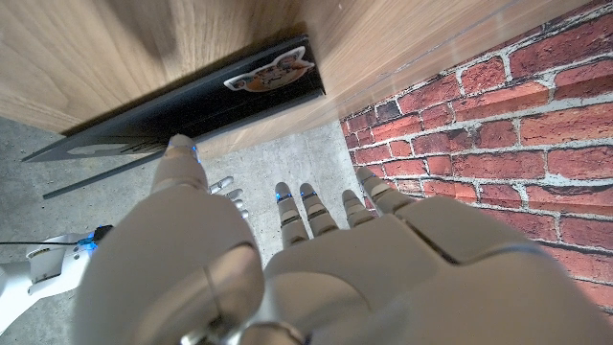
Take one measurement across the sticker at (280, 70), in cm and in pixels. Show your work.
Actual size ≈ 6.8 cm
Opposite edges: (239, 90), (304, 60)
Size in pixels = √((304 - 239)² + (90 - 60)²) = 72 px
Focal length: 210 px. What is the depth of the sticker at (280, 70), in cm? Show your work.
Distance = focal length × actual size / size in pixels = 210 × 6.8 / 72 = 19.8 cm
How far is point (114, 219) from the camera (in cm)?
74.9
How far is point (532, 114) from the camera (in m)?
0.450
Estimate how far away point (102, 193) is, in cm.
73.6
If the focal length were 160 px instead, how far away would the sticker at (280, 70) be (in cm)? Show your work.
Distance = focal length × actual size / size in pixels = 160 × 6.8 / 72 = 15.1 cm
